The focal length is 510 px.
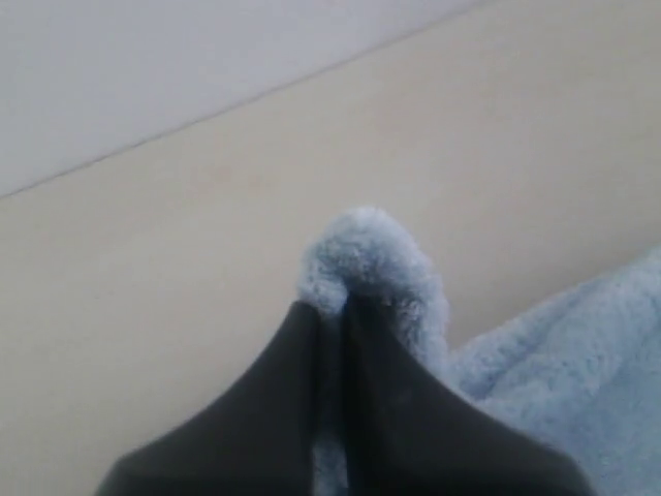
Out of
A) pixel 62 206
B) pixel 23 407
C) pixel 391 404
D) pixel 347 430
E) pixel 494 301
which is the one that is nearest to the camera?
pixel 391 404

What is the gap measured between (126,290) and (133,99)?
0.178 meters

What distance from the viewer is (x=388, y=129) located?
451 millimetres

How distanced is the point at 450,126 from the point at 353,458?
0.376 m

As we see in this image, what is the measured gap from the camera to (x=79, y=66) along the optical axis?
0.435 meters

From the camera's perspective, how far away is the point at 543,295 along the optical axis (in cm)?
34.8

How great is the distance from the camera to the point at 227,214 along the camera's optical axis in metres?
0.473

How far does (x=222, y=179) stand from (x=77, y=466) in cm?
26.9

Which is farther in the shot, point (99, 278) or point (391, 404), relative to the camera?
point (99, 278)

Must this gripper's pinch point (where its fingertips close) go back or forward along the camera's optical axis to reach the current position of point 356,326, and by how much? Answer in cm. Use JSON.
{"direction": "back", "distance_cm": 2.1}

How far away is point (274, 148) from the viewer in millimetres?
488

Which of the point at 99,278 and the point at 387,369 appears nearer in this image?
the point at 387,369

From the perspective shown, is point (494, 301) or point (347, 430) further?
point (494, 301)

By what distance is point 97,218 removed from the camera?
0.528 metres

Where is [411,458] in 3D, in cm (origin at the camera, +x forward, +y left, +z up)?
(5.5, -0.9, -2.5)

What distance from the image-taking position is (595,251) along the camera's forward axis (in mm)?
349

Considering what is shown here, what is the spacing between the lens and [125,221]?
1.681 feet

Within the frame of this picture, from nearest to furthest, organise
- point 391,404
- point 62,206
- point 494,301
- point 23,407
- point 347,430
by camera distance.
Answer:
point 391,404, point 347,430, point 494,301, point 23,407, point 62,206

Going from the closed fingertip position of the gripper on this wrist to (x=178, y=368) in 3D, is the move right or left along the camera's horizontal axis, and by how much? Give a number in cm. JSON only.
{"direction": "left", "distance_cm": 12.5}

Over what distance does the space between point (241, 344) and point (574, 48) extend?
0.364m

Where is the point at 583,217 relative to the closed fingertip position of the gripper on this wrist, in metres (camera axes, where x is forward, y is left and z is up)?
(0.241, -0.177, 0.037)

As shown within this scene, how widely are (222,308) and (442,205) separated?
7.92 inches

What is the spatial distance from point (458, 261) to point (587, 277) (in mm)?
85

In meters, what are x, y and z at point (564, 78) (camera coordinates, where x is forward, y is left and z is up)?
(0.413, -0.190, 0.118)

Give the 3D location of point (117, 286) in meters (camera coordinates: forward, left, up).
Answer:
(0.479, 0.198, -0.058)

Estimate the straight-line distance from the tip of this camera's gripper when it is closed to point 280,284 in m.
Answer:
0.305

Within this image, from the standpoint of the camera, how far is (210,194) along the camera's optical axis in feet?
1.609
